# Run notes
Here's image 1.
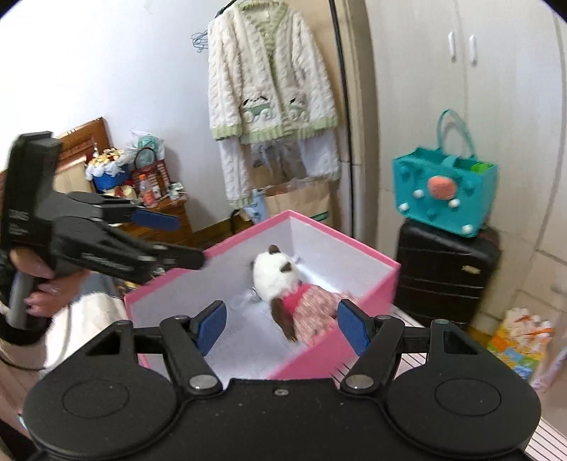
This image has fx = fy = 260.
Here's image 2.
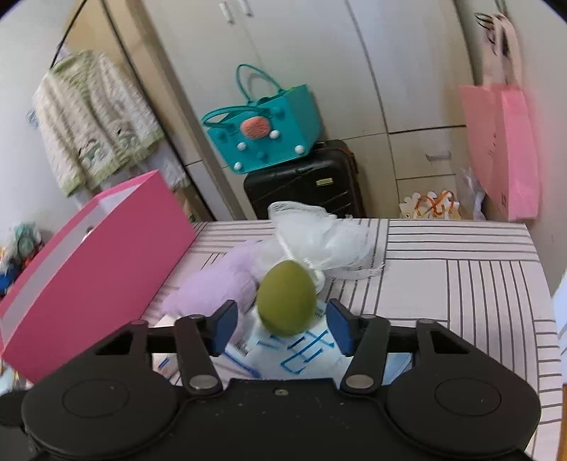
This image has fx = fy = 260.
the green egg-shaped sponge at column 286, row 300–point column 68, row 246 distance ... 41.0 cm
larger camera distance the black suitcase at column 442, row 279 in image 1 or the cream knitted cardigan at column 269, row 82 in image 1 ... The cream knitted cardigan
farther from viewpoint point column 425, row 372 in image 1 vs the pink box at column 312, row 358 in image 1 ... The pink box at column 312, row 358 in image 1
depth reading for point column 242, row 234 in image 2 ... 32.2 cm
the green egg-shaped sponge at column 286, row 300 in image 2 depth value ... 13.9 cm
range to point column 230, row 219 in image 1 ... 184.5 cm
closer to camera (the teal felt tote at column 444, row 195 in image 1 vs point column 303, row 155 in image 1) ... The teal felt tote at column 444, row 195 in image 1
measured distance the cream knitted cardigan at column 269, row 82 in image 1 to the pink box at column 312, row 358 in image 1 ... 102.8 cm
